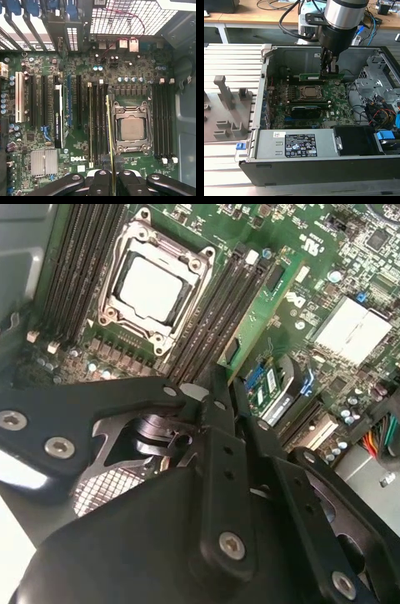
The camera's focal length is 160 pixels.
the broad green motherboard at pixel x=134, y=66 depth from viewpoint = 31.1 centimeters.
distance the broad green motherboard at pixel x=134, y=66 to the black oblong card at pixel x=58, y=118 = 17.8 centimeters.
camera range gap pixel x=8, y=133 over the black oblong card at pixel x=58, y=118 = 5.3 centimeters.
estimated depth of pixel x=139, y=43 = 29.9 centimeters.
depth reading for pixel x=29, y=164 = 28.2 centimeters.
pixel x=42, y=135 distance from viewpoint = 28.7 centimeters.
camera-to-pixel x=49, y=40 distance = 24.7 centimeters.
